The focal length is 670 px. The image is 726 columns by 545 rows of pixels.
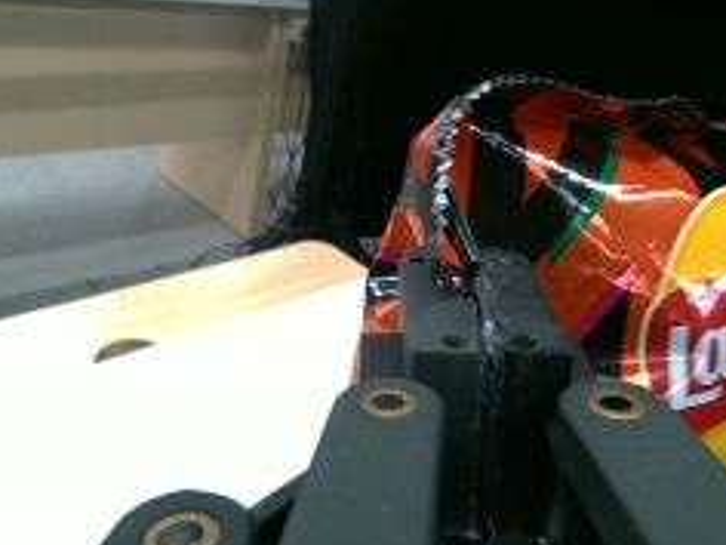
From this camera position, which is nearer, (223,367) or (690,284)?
(690,284)

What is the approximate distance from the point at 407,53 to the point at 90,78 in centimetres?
71.5

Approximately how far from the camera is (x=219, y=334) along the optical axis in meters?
0.48

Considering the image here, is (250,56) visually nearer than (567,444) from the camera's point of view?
No

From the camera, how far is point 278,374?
0.45m

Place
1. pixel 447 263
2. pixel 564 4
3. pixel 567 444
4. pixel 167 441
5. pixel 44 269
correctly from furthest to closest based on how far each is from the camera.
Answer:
pixel 44 269
pixel 564 4
pixel 167 441
pixel 447 263
pixel 567 444

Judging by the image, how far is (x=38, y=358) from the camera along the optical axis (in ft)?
1.44

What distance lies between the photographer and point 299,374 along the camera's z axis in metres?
0.46

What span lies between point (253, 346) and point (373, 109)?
1.14 m

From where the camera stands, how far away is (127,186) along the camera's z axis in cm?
221.9

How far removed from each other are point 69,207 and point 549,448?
2145mm

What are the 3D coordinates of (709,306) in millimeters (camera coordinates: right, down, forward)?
(71, 7, 133)

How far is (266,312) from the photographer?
514mm

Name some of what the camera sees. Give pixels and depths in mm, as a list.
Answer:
- foil (567, 186): 144 mm

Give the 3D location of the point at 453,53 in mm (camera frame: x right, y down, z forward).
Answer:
(194, -461, 1410)

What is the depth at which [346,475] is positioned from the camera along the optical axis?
0.06 meters

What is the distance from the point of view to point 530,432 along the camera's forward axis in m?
0.08

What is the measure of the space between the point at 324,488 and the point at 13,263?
6.149 feet
